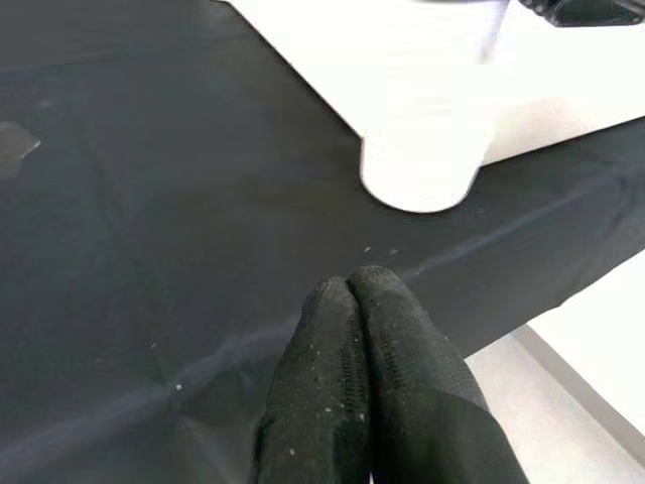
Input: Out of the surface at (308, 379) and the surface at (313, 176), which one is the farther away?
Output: Ranking the surface at (308, 379) and the surface at (313, 176) by depth, the farther comes out as the surface at (313, 176).
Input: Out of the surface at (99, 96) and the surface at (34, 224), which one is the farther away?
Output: Ranking the surface at (99, 96) and the surface at (34, 224) by depth, the farther comes out as the surface at (99, 96).
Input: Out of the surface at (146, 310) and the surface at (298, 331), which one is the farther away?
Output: Ranking the surface at (146, 310) and the surface at (298, 331) by depth, the farther comes out as the surface at (146, 310).
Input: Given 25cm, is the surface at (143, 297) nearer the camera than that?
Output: Yes
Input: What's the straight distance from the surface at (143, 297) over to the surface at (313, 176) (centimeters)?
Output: The segment joining the surface at (143, 297) and the surface at (313, 176) has a length of 11.9cm.
